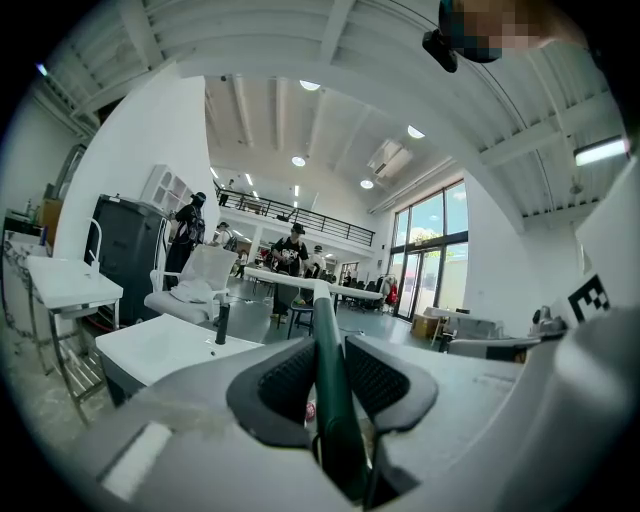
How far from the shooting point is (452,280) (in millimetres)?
3133

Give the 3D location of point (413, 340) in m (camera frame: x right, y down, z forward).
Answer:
(1.727, 1.544, 2.460)

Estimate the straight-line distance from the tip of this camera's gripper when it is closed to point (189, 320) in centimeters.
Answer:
103.4

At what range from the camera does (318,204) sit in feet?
20.537

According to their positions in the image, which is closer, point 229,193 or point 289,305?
point 289,305

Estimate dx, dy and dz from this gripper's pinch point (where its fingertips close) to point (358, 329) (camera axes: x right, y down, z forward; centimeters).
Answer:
(65.1, 125.8, 257.1)

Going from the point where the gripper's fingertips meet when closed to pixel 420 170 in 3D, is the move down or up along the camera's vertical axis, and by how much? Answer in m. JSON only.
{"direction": "up", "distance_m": 2.950}

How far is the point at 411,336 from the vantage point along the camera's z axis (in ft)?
8.847

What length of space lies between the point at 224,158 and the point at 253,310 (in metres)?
6.865

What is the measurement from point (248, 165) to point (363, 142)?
475.6 centimetres

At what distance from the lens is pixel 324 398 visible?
0.072m

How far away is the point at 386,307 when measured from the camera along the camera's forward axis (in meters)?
4.815

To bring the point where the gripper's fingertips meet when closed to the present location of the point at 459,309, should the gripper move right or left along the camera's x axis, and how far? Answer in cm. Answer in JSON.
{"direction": "right", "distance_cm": 247.2}

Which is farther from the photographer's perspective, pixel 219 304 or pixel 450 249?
pixel 450 249

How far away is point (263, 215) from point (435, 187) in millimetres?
6168

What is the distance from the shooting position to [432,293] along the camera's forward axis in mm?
3650

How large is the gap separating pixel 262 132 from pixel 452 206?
7.188 m

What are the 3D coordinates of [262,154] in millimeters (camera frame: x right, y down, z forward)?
(-2652, -4608, 5505)

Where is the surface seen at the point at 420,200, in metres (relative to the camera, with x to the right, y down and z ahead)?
(3.392, -2.107, 4.567)

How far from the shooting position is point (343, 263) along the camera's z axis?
282.25 inches

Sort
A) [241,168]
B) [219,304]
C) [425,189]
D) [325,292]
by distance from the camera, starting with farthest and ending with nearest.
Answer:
[241,168] > [425,189] > [219,304] > [325,292]

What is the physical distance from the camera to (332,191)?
6.263m

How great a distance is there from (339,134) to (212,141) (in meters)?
5.544

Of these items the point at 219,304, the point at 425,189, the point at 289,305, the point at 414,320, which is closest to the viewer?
the point at 219,304

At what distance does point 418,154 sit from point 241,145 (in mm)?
7042

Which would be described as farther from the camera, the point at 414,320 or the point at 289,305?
the point at 414,320

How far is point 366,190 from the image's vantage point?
643.2 centimetres
